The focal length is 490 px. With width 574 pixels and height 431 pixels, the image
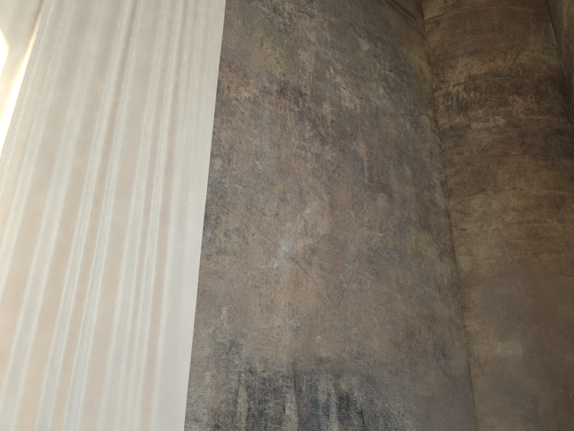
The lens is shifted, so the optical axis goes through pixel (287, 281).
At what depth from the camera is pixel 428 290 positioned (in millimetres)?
6306

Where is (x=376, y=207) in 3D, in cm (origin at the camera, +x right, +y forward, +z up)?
(113, 620, 94)

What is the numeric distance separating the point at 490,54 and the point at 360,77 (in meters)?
2.73

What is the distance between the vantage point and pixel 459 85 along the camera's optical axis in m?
8.00

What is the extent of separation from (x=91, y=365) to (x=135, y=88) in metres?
2.50

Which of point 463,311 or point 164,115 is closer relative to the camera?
point 164,115

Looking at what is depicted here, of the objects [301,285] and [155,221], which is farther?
[301,285]

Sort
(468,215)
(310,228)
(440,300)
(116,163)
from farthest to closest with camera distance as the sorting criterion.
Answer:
(468,215), (440,300), (310,228), (116,163)

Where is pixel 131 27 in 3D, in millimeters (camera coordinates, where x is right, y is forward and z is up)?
(-1422, 4504, 2329)

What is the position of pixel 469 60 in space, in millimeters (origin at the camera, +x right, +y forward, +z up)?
(3013, 8134, 3659)

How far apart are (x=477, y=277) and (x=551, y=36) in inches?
190

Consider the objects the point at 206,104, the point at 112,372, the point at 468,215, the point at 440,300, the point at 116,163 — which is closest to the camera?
the point at 112,372

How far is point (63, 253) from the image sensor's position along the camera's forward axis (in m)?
3.49

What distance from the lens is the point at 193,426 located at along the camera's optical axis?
386cm

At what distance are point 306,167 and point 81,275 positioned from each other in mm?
2988

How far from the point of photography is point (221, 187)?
15.7 ft

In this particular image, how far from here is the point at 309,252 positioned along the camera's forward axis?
523cm

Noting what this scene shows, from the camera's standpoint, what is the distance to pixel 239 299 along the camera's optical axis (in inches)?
177

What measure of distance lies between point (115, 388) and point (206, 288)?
1221mm

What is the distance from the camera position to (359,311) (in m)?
5.41

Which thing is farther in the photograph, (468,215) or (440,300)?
(468,215)

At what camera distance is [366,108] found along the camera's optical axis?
22.3 feet

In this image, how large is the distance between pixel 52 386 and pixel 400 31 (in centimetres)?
769
